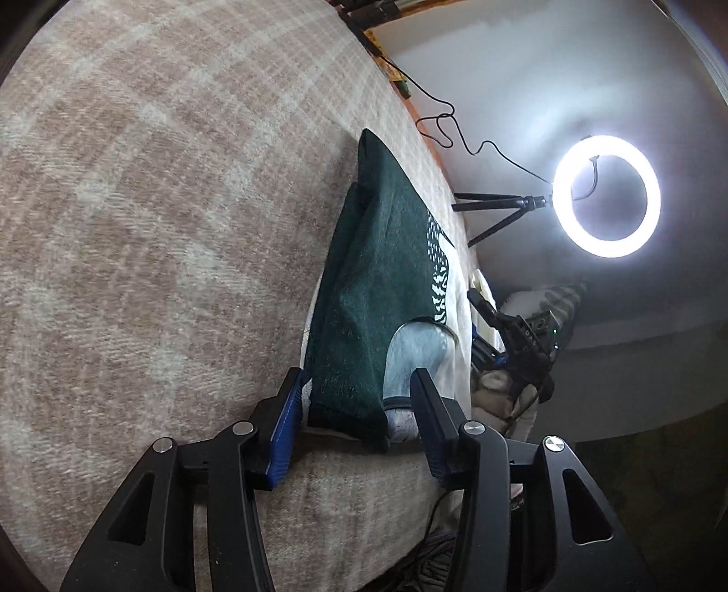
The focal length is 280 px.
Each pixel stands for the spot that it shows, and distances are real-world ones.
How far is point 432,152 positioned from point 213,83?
1.430 ft

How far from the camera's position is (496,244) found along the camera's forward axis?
26.05 inches

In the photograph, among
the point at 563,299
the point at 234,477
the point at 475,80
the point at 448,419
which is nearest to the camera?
the point at 234,477

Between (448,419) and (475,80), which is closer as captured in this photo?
(448,419)

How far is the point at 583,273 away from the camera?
27.17 inches

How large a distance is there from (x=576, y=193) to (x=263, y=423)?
1.855 feet

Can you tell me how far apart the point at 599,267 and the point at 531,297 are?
0.879ft

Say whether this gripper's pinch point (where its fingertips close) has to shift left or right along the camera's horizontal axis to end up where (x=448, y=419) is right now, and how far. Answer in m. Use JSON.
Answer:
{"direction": "right", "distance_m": 0.029}

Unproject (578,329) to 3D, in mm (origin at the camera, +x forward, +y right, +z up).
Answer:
(1054, 1069, -127)

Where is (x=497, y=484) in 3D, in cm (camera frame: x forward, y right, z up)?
(5.0, 3.2, -4.3)

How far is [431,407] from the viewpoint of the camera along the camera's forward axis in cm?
8.8

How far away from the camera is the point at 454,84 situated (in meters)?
0.329

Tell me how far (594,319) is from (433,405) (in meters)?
1.362

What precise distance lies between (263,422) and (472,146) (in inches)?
21.19

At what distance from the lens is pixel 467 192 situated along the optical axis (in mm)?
529

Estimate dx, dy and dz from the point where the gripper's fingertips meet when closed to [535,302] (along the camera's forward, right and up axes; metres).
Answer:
(0.651, 0.572, 0.036)

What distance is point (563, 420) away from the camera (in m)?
1.095

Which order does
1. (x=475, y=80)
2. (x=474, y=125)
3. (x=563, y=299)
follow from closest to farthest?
(x=475, y=80)
(x=474, y=125)
(x=563, y=299)

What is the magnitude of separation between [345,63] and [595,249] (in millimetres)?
504

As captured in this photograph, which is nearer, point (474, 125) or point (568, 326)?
point (474, 125)

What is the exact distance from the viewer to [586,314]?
0.922 metres

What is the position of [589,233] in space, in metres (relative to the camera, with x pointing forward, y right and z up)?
(0.376, 0.424, 0.128)

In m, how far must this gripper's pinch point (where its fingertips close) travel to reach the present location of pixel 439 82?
0.455

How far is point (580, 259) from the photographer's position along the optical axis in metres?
0.636

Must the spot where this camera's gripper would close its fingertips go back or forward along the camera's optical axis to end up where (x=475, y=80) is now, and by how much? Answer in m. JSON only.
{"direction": "forward", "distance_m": 0.183}

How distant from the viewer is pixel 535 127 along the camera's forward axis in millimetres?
353
